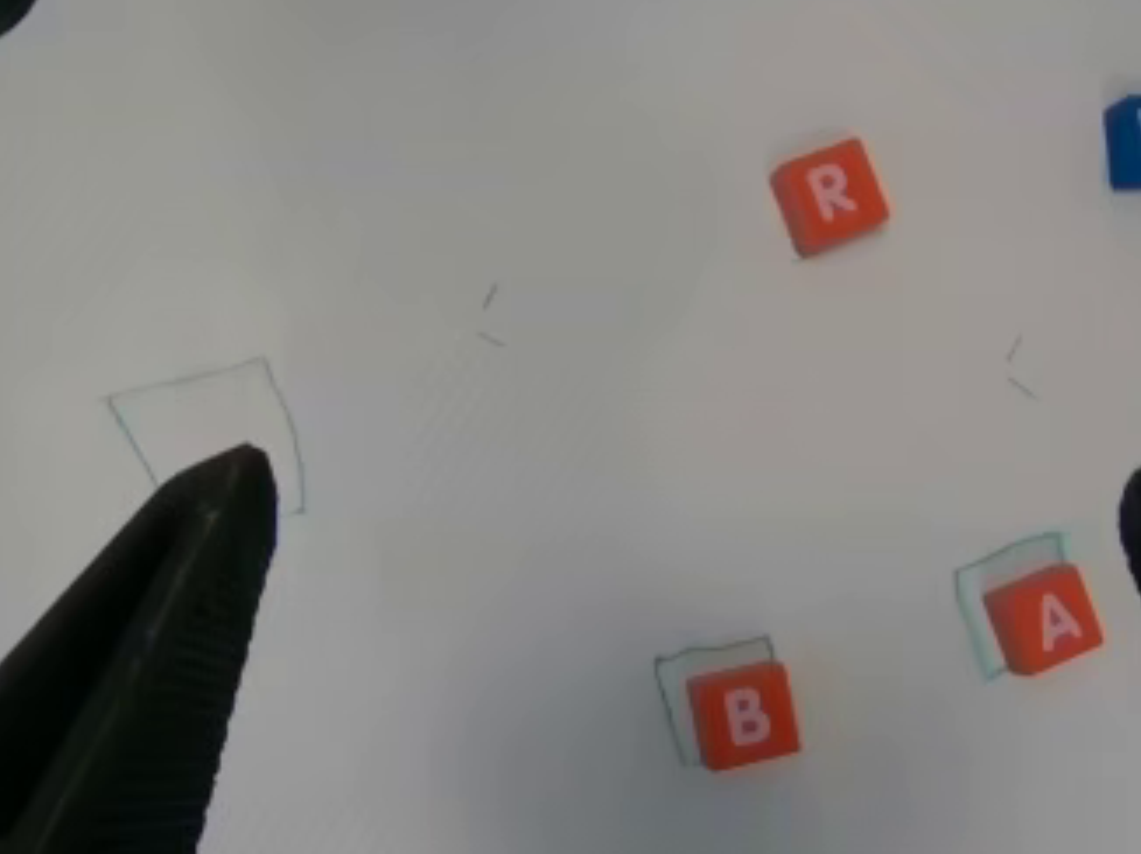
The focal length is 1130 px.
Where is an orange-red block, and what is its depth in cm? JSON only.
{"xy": [1037, 607], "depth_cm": 38.2}
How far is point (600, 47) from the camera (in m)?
0.38
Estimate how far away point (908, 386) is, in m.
0.39
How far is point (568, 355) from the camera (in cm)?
37.0
